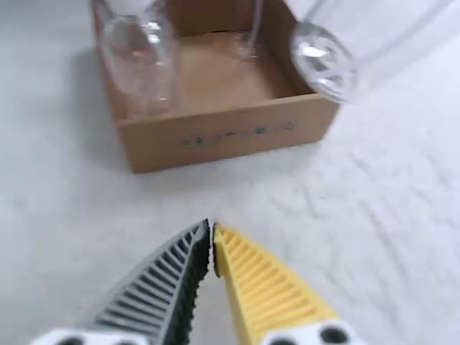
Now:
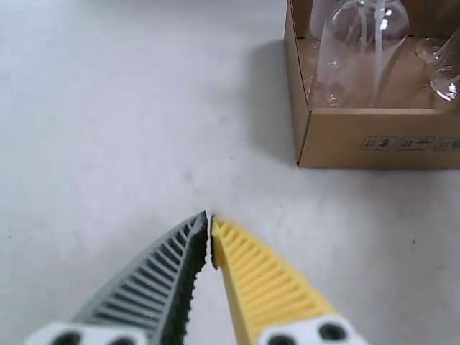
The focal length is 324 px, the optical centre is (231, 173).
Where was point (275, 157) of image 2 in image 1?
[113, 166]
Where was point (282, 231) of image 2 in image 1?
[125, 239]
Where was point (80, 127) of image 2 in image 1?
out of view
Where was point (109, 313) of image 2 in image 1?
on the gripper
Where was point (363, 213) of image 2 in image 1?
[198, 205]
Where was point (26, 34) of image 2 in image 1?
out of view
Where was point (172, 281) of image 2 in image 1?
on the gripper
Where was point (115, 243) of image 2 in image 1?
out of view
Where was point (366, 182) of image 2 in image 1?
[199, 175]
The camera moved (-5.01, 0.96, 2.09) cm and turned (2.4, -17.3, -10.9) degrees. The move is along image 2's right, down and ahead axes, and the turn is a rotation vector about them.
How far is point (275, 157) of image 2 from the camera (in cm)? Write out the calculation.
Same point in image 1: (113, 166)
Lens distortion: small
With the camera's turn undone = (113, 166) rotated by (-2.4, 17.3, 10.9) degrees = (217, 168)
Shift in x = 217 - 275 = -58 px
Pixels from centre = 217 - 231 = -14 px
Depth = (focal length * move right - pixels from centre * move ahead) / shift = (324 * (-5.01) - (-14) * 2.09) / (-58) = (-1623.24 - (-29.26)) / (-58) = -1593.98 / (-58) = 27.5 cm
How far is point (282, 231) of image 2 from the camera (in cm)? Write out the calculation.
Same point in image 1: (125, 239)
Lens distortion: small
With the camera's turn undone = (125, 239) rotated by (-2.4, 17.3, 10.9) degrees = (214, 238)
Shift in x = 214 - 282 = -68 px
Pixels from centre = 214 - 231 = -17 px
Depth = (focal length * move right - pixels from centre * move ahead) / shift = (324 * (-5.01) - (-17) * 2.09) / (-68) = (-1623.24 - (-35.53)) / (-68) = -1587.71 / (-68) = 23.3 cm
